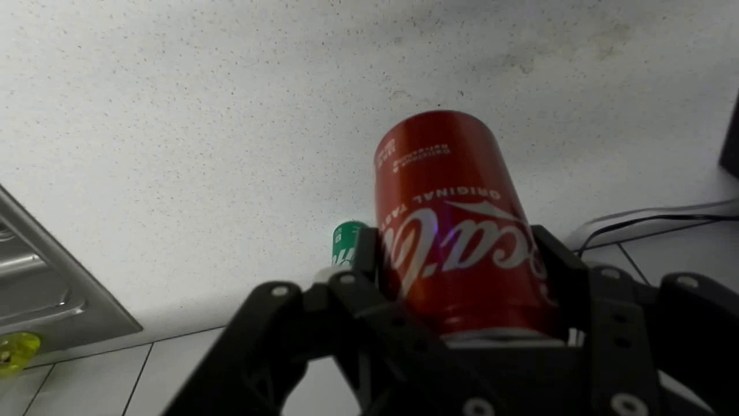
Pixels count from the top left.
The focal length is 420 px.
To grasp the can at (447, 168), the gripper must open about 0.052 m.
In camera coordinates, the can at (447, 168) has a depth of 0.151 m.
